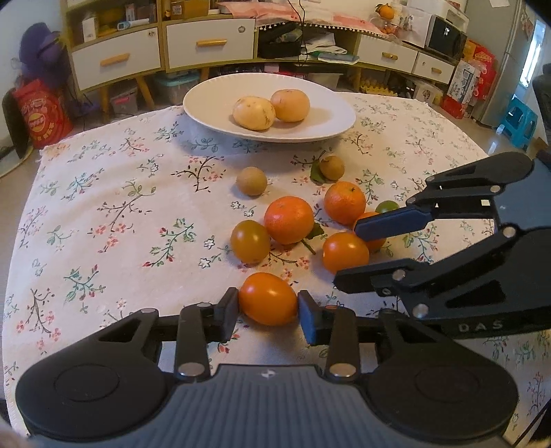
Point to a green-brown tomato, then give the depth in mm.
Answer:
(250,240), 179 mm

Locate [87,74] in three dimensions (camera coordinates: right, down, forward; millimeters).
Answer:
(-713, -641, 674)

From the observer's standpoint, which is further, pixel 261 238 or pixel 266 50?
pixel 266 50

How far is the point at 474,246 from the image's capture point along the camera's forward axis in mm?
91

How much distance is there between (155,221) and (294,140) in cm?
14.4

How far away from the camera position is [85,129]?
2.870ft

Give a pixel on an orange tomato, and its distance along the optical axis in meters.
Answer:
(268, 299), 0.144 meters

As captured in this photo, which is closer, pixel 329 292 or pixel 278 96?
pixel 329 292

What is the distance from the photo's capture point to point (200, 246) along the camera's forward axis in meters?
0.197

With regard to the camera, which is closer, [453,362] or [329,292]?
[453,362]

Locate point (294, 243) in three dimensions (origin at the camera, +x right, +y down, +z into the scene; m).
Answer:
(0.022, 0.006, 0.206)

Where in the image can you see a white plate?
[320,127]

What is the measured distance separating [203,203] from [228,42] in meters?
0.978

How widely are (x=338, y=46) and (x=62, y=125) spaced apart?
1.437 metres

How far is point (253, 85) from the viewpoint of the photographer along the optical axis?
13.32 inches

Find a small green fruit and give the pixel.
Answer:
[386, 206]

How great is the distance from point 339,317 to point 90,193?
253 millimetres

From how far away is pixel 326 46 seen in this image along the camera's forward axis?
985 millimetres

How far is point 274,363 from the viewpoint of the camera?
0.147 m

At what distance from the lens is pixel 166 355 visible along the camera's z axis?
0.143m

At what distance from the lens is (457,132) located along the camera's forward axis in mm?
409
